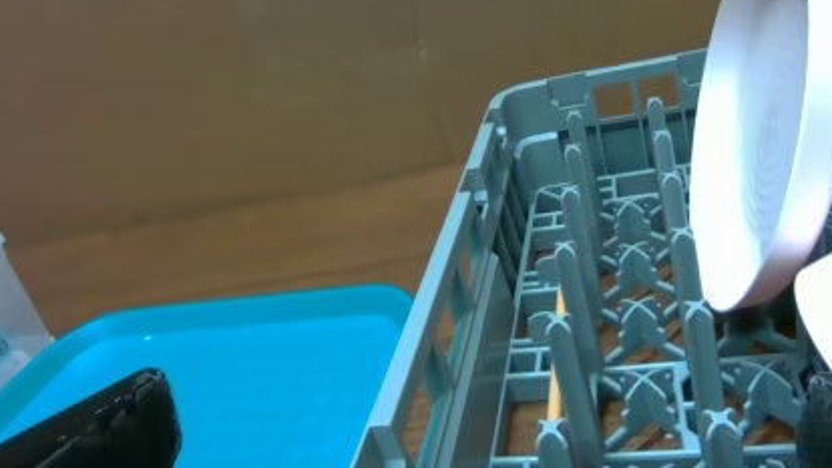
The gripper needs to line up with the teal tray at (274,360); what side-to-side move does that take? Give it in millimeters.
139 millimeters to the left

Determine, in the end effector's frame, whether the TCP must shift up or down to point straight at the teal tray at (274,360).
down

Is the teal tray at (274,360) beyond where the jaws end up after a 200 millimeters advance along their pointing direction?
yes

